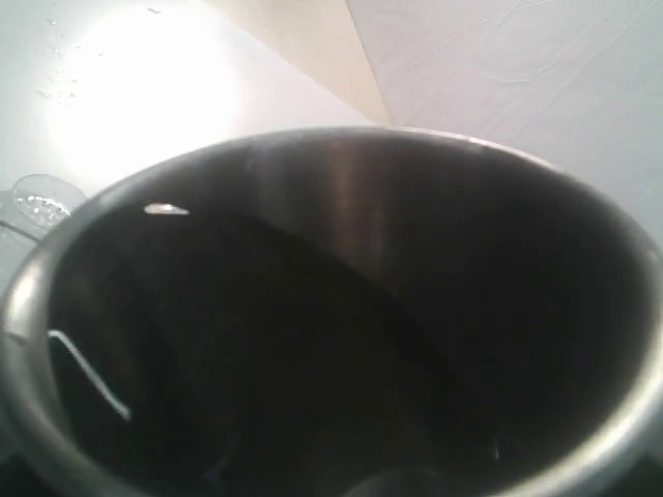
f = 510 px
line length the surface at (378, 16) to the surface at (603, 176) = 886 millimetres.
nearest pick (the surface at (576, 24), the surface at (468, 28)) = The surface at (576, 24).
the surface at (603, 176) depth (from camera) = 676 millimetres.
the surface at (36, 152) vs the surface at (502, 132) nearer = The surface at (36, 152).
farther of the surface at (378, 16) and the surface at (548, 116) = The surface at (378, 16).
